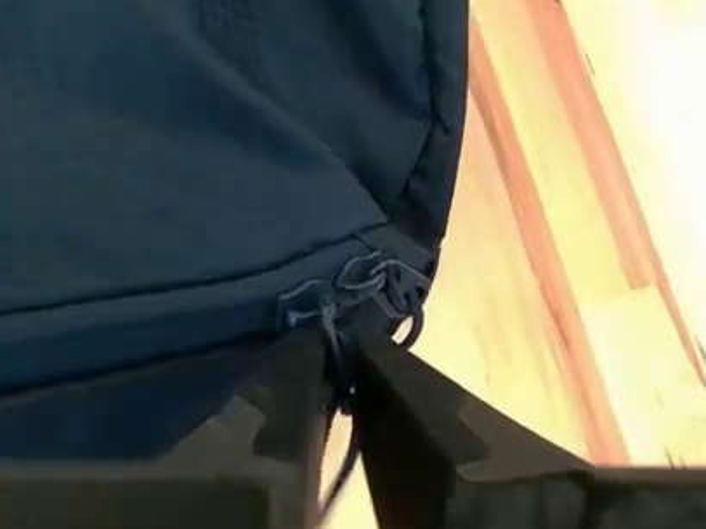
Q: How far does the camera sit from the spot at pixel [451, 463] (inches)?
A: 2.4 inches
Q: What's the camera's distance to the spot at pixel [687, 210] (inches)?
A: 10.3 inches
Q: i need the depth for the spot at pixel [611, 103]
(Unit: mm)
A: 263 millimetres
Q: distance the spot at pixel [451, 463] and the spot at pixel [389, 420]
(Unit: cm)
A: 1.9 centimetres
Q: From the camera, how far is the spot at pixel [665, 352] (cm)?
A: 24.3 centimetres
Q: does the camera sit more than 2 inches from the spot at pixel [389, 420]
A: yep
